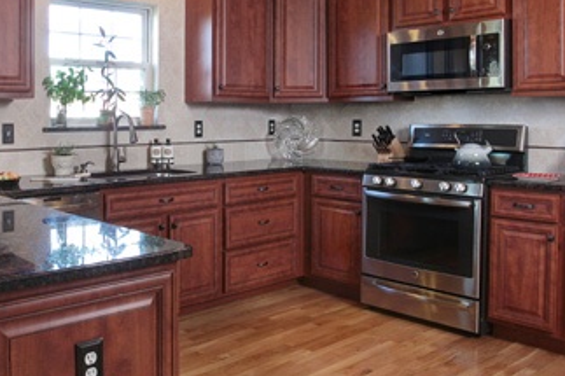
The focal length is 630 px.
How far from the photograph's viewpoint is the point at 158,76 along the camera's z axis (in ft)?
14.4

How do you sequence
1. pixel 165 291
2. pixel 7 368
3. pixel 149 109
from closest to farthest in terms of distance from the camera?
1. pixel 7 368
2. pixel 165 291
3. pixel 149 109

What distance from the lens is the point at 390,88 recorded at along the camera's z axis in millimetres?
4437

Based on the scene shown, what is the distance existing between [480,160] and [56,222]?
280cm

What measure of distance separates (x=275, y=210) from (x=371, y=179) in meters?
0.74

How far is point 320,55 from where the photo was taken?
4.79 meters

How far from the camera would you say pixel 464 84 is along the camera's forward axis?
4.01 metres

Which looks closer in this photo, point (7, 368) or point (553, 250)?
point (7, 368)

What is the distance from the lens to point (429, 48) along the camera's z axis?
4200mm

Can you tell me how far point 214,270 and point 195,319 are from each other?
1.12 ft

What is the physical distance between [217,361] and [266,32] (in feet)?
8.30

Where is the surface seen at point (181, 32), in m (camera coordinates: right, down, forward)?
(-0.75, -1.15, 4.52)

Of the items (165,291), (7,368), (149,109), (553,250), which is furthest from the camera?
(149,109)

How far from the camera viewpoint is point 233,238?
165 inches

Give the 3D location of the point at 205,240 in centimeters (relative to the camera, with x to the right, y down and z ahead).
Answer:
(-50, 34, 403)

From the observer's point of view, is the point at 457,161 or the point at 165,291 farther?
the point at 457,161

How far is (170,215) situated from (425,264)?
158 cm

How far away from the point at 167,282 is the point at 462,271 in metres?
2.51

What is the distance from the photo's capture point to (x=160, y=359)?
5.42ft

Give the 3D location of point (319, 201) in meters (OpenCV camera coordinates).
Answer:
(0.26, 0.10, 4.57)

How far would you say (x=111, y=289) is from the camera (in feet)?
5.01

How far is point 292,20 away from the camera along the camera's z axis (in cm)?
475

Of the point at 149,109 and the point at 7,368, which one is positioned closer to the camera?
the point at 7,368
